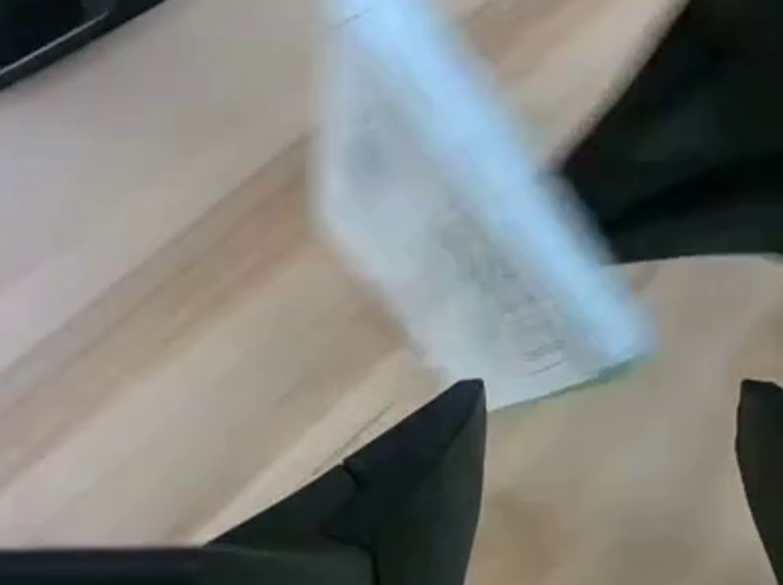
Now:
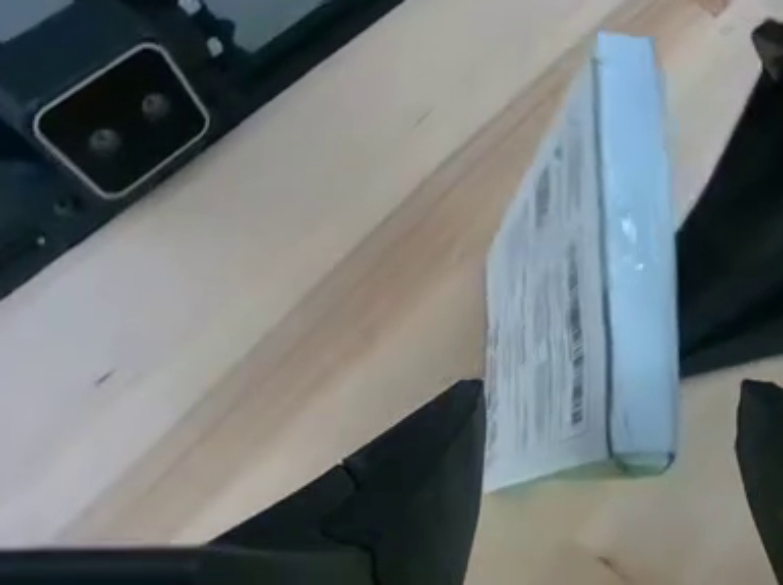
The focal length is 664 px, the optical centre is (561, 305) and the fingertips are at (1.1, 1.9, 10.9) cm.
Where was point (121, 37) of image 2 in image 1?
out of view
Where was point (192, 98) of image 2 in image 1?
out of view
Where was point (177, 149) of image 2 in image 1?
[70, 30]
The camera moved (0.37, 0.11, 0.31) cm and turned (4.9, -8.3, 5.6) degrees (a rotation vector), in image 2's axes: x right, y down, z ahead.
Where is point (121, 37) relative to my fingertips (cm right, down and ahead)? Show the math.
Match in image 1: out of view, so can't triangulate
Estimated depth ≈ 18.0 cm
Right of the camera ≈ -12.1 cm
Down from the camera ≈ -7.4 cm
From the fingertips = (right, down, depth) - fingertips = (-12.1, -7.4, 18.0) - (1.1, 1.9, 10.9) = (-13.2, -9.3, 7.1) cm
If I closed now, would that point be between the fingertips? no
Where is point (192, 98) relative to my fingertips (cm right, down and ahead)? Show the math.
Match in image 1: out of view, so can't triangulate
Estimated depth ≈ 20.1 cm
Right of the camera = (x - centre x) × depth / focal length = (192 - 561) × 20.1 / 664 = -11.2 cm
Down from the camera = (y - centre y) × depth / focal length = (98 - 305) × 20.1 / 664 = -6.3 cm
From the fingertips = (right, down, depth) - fingertips = (-11.2, -6.3, 20.1) - (1.1, 1.9, 10.9) = (-12.3, -8.2, 9.2) cm
If I closed now, would that point be between the fingertips? no
